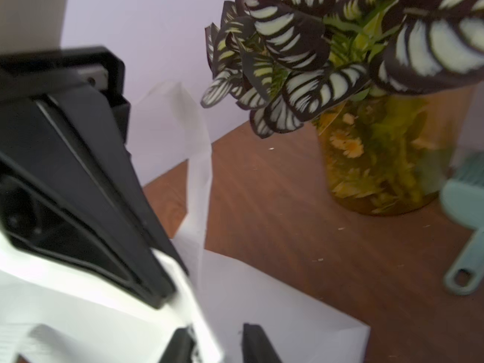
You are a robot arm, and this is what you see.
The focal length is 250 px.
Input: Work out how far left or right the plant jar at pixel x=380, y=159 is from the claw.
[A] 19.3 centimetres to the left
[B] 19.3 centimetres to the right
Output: [B]
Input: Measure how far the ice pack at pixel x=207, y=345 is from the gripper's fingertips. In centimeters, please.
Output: 1.9 centimetres
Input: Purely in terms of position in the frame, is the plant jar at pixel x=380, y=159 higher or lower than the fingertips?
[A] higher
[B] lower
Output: [A]
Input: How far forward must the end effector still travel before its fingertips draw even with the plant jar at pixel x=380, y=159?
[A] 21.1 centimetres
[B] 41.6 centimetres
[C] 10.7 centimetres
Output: [A]
